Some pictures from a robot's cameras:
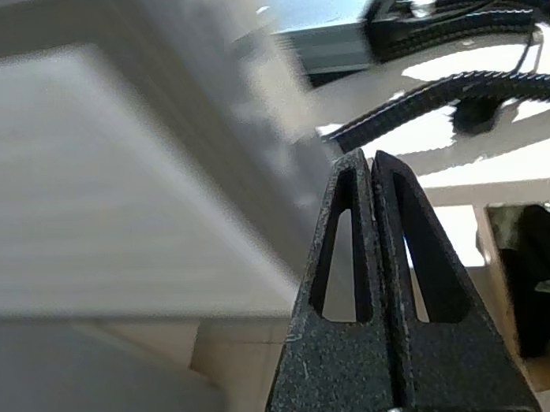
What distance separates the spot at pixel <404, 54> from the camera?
0.472 m
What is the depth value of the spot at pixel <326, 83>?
0.493 m
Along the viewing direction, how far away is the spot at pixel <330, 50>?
0.464 m
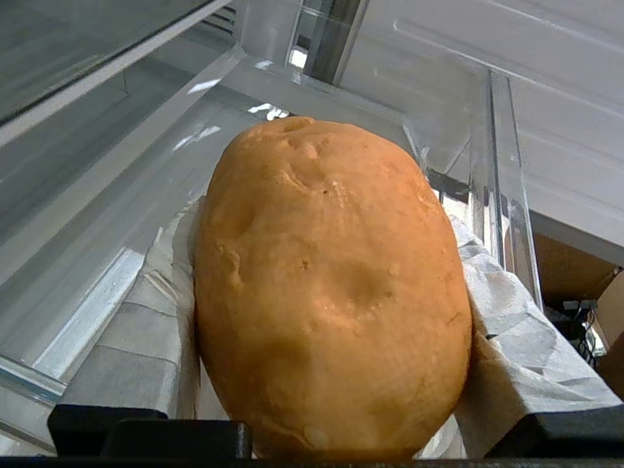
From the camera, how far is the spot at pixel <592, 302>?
1.147 m
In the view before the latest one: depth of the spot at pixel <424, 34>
0.457 m
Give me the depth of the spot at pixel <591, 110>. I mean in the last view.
0.417 m
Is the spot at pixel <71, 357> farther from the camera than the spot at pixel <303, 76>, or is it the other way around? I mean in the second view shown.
the spot at pixel <303, 76>
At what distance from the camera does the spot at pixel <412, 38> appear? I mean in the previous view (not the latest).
0.459 m
